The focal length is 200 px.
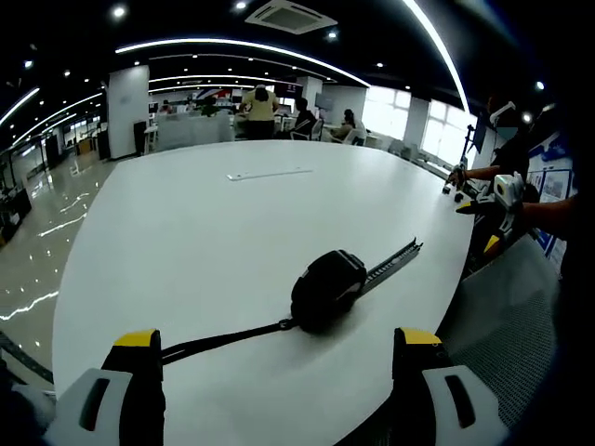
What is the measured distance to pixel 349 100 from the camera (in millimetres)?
5613

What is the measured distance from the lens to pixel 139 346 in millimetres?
63

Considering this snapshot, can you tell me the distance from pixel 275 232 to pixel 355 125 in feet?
14.676

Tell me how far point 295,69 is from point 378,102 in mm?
3047

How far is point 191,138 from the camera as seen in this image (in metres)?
0.942

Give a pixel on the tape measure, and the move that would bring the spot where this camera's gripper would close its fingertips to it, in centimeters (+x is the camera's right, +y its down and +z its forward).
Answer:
(327, 287), offset (3.5, -0.9, 6.5)

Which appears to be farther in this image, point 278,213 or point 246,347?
point 278,213

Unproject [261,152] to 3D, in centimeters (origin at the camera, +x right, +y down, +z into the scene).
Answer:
(-11.8, -38.0, 84.6)

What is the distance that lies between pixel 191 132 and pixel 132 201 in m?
0.744

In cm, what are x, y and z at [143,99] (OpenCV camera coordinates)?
(-396.8, -375.2, 335.4)

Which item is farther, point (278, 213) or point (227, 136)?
point (227, 136)

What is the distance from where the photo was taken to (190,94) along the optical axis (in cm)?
507.4

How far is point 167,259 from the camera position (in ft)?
0.886

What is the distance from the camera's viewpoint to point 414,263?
1.084 feet

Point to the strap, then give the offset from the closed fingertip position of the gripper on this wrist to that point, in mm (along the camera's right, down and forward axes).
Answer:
(223,339), offset (-74, 57, 74)

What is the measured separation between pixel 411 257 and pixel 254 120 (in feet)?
10.314

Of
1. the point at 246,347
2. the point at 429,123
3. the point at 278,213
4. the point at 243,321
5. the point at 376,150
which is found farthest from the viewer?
the point at 429,123

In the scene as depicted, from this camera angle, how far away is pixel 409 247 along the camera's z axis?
0.355 m

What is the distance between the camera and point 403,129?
4580mm
